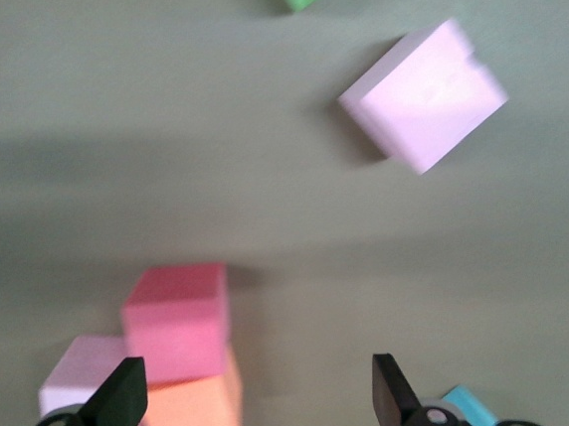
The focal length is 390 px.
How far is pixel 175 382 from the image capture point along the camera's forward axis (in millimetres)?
253

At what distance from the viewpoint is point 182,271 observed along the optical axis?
287 millimetres

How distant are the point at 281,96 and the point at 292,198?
7.3 cm

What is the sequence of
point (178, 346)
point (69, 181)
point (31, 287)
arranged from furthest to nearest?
point (31, 287)
point (69, 181)
point (178, 346)

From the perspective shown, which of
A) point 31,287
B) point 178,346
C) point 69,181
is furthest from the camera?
point 31,287

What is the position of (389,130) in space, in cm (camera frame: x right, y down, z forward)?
(6.0, -4.8, 22.2)

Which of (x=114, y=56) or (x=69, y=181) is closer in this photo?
(x=114, y=56)

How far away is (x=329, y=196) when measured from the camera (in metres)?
0.29

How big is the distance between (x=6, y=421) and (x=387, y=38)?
0.44 metres

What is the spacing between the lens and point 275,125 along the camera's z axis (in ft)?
0.89

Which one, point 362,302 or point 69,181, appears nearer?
point 69,181

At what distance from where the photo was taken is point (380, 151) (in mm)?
285

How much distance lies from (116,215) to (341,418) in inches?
10.68

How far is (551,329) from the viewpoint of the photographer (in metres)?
0.35

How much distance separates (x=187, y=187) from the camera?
279 mm

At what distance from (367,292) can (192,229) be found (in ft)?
0.49

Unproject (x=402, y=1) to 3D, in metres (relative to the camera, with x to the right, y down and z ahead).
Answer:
(0.078, -0.141, 0.256)

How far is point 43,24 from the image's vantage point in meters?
0.24

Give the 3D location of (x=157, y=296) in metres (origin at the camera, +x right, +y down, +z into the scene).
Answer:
(-0.083, 0.054, 0.250)

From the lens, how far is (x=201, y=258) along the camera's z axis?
0.973 feet

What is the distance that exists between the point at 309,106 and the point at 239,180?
0.07 meters

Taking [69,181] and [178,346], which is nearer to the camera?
[178,346]

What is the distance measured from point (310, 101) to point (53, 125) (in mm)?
176
